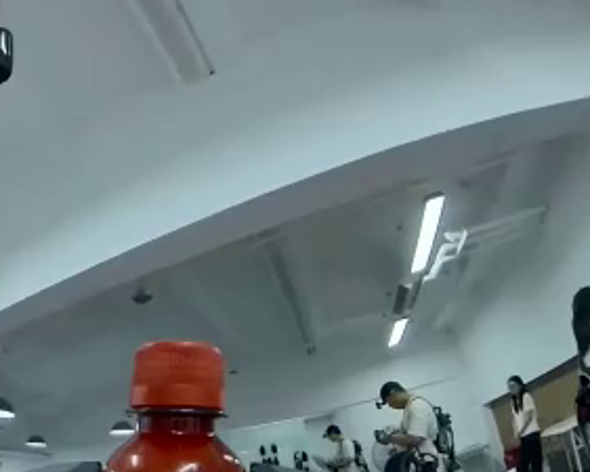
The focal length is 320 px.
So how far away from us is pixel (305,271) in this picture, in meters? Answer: 4.321 meters
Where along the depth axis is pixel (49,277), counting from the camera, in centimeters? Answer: 131.5 centimeters
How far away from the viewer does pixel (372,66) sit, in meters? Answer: 1.757 meters
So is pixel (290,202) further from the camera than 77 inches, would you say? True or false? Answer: false
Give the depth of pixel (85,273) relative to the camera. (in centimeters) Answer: 129.6 centimeters
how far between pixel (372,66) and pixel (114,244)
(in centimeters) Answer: 162.0 centimeters
